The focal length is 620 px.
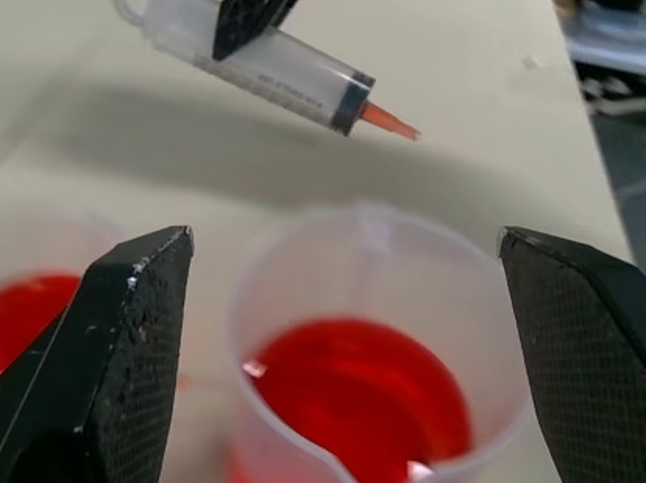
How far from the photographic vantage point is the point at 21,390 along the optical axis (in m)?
0.06

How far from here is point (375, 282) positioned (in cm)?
22.9

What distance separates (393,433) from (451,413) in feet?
0.07

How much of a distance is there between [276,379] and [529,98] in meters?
0.34

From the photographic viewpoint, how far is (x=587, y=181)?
41.1 cm

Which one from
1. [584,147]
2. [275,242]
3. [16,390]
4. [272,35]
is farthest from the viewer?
[584,147]

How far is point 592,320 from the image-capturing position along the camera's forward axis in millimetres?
75

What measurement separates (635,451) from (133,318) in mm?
56

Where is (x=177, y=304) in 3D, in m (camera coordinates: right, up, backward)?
(-0.022, -0.010, -0.093)

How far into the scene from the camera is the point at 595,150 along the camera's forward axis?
0.44 metres

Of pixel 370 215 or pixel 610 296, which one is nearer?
pixel 610 296

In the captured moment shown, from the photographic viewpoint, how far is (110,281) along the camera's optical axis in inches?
2.86

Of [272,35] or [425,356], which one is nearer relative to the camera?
[425,356]

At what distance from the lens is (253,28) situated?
0.987 ft

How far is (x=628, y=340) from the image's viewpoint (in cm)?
6.8

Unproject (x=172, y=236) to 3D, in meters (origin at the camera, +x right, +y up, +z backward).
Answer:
(-0.023, 0.001, -0.091)

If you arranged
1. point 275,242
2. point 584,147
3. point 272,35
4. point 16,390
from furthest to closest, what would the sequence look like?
1. point 584,147
2. point 272,35
3. point 275,242
4. point 16,390

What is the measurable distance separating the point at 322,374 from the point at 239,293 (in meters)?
0.05

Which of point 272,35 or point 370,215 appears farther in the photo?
point 272,35

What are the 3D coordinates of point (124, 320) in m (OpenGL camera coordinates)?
(-0.022, -0.009, -0.067)

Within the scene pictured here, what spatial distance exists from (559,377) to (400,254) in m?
0.14

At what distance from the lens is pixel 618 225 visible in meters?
0.39

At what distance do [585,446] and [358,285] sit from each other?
157 mm
